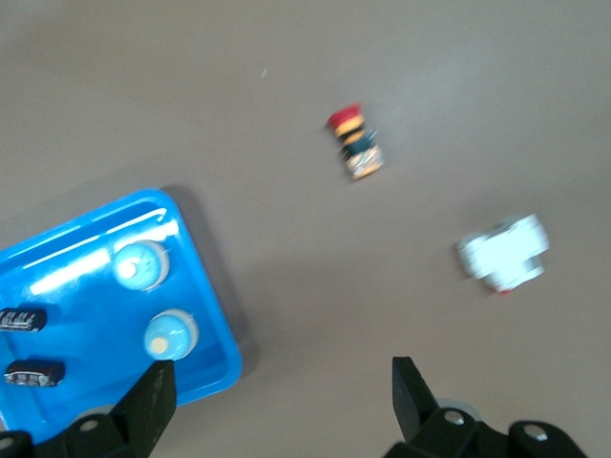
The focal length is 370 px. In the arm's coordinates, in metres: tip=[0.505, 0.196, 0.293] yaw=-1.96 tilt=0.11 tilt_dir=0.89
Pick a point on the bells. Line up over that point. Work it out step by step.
Bells: at (141, 264)
Spot straight below the gripper: (321, 258)
Error right in the picture: about -0.209 m
Error up in the picture: about -0.001 m
Picture right, in the arm's axes = (cos(yaw), sin(yaw)) = (cos(-1.96), sin(-1.96)) = (-0.379, -0.925)
Picture up, in the arm's axes = (-sin(yaw), cos(yaw)) = (0.925, -0.379)
Move = error right * picture right + error up * picture up = -0.209 * (-0.379, -0.925) + (-0.001) * (0.925, -0.379) = (0.078, 0.194) m
Goal = tip + move = (0.505, 0.196) + (0.078, 0.194) = (0.583, 0.390) m
Distance to move = sqrt(0.078^2 + 0.194^2) = 0.209 m
Lined up to begin with (within 0.02 m)? 0.209 >= 0.02, so no
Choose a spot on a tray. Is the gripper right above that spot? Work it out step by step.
Tray: at (205, 287)
Spot straight below the gripper: (321, 258)
Error right in the picture: about -0.136 m
Error up in the picture: about -0.030 m
Picture right, in the arm's axes = (cos(yaw), sin(yaw)) = (cos(-1.96), sin(-1.96)) = (-0.379, -0.925)
Picture up, in the arm's axes = (-sin(yaw), cos(yaw)) = (0.925, -0.379)
Move = error right * picture right + error up * picture up = -0.136 * (-0.379, -0.925) + (-0.030) * (0.925, -0.379) = (0.024, 0.137) m
Goal = tip + move = (0.505, 0.196) + (0.024, 0.137) = (0.529, 0.333) m
Distance to move = sqrt(0.024^2 + 0.137^2) = 0.139 m
Lined up (within 0.02 m)? 0.139 >= 0.02, so no
